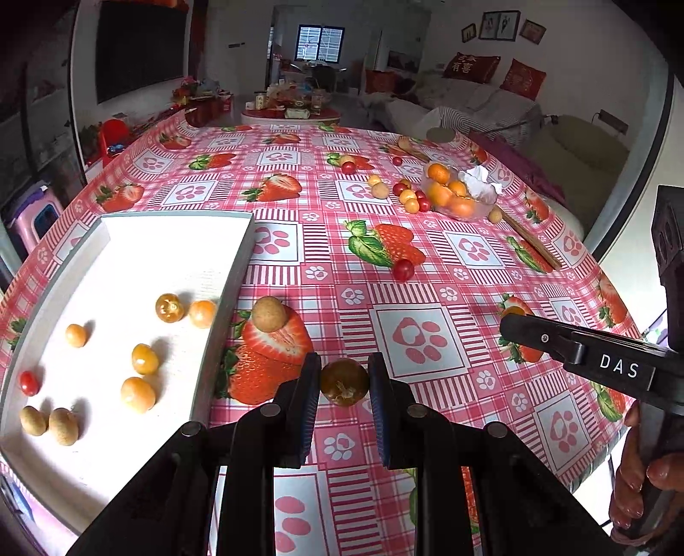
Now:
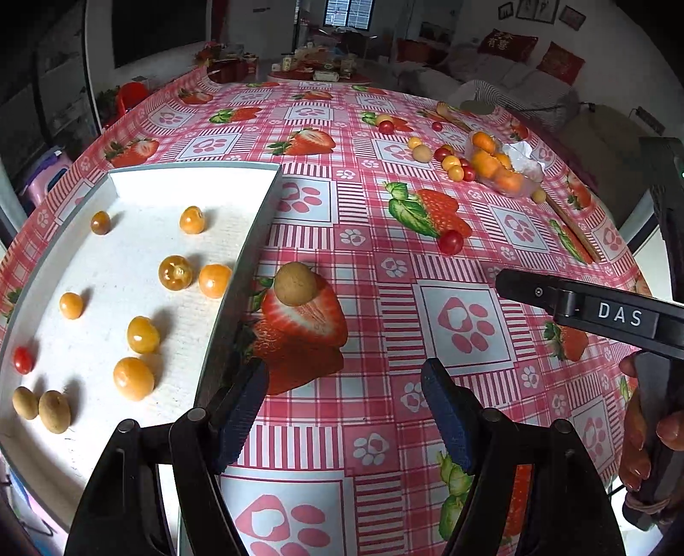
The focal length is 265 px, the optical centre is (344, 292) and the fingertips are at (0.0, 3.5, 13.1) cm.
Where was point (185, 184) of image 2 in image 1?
[170, 232]
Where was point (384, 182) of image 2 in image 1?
[344, 221]
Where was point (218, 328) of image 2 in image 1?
[207, 353]
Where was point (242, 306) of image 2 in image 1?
[226, 334]
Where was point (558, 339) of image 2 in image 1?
[514, 345]
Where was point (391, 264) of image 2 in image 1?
[350, 294]
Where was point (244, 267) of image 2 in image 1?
[226, 303]
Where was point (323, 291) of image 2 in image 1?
[292, 319]
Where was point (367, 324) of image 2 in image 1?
[330, 344]
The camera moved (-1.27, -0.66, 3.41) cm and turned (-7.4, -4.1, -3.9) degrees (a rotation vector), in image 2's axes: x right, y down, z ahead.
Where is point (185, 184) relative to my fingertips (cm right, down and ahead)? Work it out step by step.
Same point in image 1: (170, 232)
Lens distortion: too large to triangulate
Estimated depth ≈ 19.7 cm
Right of the camera ≈ -14.7 cm
Down from the camera ≈ -10.0 cm
Offset = (right, down, depth) - fingertips = (-14.7, -10.0, 19.7) - (0.0, 3.5, 13.1) = (-14.7, -13.5, 6.6) cm
Between the fingers? no
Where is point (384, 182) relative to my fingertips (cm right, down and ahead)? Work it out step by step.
Same point in image 1: (344, 221)
Lens distortion: too large to triangulate
Estimated depth ≈ 25.5 cm
Right of the camera ≈ 4.1 cm
Down from the camera ≈ -11.4 cm
Offset = (right, down, depth) - fingertips = (4.1, -11.4, 25.5) - (0.0, 3.5, 13.1) = (4.1, -14.9, 12.4) cm
Between the fingers? no
